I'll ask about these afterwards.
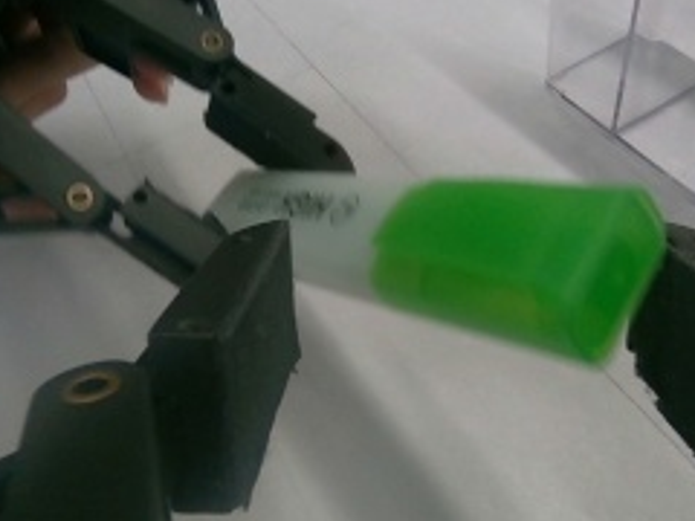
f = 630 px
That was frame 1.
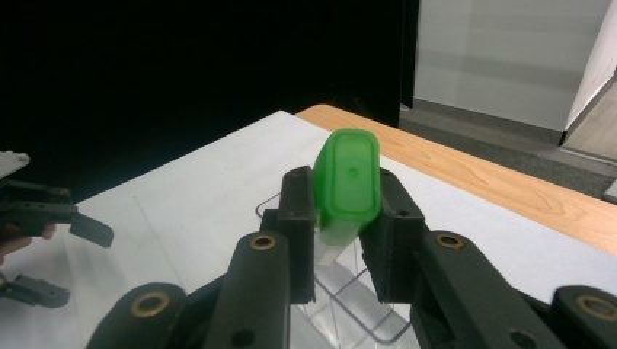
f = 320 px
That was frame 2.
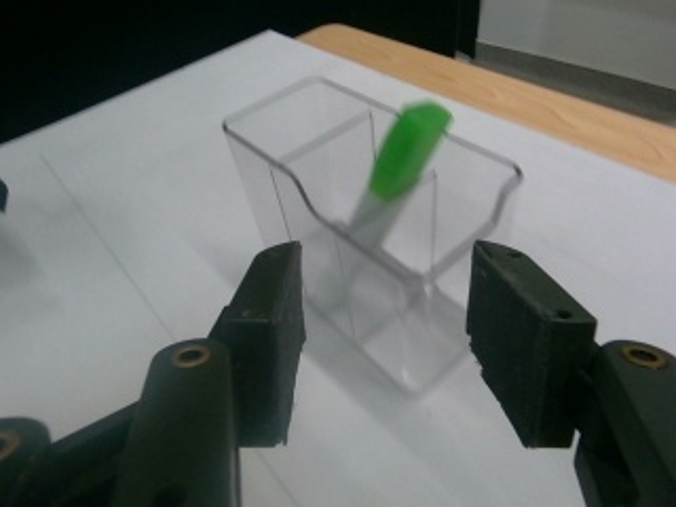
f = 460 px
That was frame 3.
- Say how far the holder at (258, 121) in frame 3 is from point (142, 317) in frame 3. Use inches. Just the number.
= 5.4
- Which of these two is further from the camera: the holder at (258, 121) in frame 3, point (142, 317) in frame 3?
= point (142, 317) in frame 3
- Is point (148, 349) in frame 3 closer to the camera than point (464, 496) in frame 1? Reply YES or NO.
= NO
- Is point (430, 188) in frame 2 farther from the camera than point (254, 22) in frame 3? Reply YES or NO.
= NO
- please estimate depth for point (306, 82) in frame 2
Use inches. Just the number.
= 42.1
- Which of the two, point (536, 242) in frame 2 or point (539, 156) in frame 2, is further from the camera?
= point (539, 156) in frame 2
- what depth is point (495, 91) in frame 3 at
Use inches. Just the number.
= 17.6
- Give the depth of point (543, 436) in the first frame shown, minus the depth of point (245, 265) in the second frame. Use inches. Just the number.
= 4.3
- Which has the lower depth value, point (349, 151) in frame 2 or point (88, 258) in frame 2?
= point (349, 151) in frame 2
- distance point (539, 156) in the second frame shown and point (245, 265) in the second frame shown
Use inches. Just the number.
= 71.3
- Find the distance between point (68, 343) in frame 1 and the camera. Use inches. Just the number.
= 8.9
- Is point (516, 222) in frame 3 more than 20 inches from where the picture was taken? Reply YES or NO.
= NO
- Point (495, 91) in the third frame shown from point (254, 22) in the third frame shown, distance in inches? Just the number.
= 25.4
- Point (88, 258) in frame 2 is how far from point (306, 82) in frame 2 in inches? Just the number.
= 33.6
